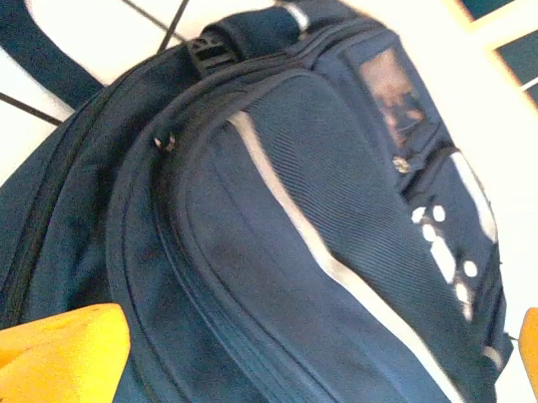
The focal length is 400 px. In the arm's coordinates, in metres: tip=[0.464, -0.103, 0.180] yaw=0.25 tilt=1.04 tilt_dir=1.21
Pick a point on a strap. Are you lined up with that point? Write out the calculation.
Strap: pixel (25, 43)
Going straight down, the gripper lands at: (151, 321)
Gap right in the image ≈ -0.061 m
Gap up in the image ≈ 0.145 m
Image right, in the arm's axes = (cos(yaw), sin(yaw)) = (cos(0.25), sin(0.25)) = (0.969, 0.247)
Image up, in the arm's axes = (-sin(yaw), cos(yaw)) = (-0.247, 0.969)
Move = gap right × image right + gap up × image up = -0.061 × (0.969, 0.247) + 0.145 × (-0.247, 0.969) = (-0.095, 0.125) m
Target = tip + move = (0.464, -0.103) + (-0.095, 0.125) = (0.369, 0.022) m
Distance to move = √((-0.095)² + 0.125²) = 0.157 m
Lined up (within 0.02 m)? 0.157 ≥ 0.02, so no
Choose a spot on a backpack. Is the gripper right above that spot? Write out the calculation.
Backpack: pixel (267, 191)
Going straight down, the gripper lands at: (151, 321)
Gap right in the image ≈ 0.039 m
Gap up in the image ≈ 0.060 m
Image right, in the arm's axes = (cos(yaw), sin(yaw)) = (cos(0.25), sin(0.25)) = (0.969, 0.247)
Image up, in the arm's axes = (-sin(yaw), cos(yaw)) = (-0.247, 0.969)
Move = gap right × image right + gap up × image up = 0.039 × (0.969, 0.247) + 0.060 × (-0.247, 0.969) = (0.023, 0.068) m
Target = tip + move = (0.464, -0.103) + (0.023, 0.068) = (0.487, -0.035) m
Distance to move = √(0.023² + 0.068²) = 0.072 m
Lined up (within 0.02 m)? 0.072 ≥ 0.02, so no
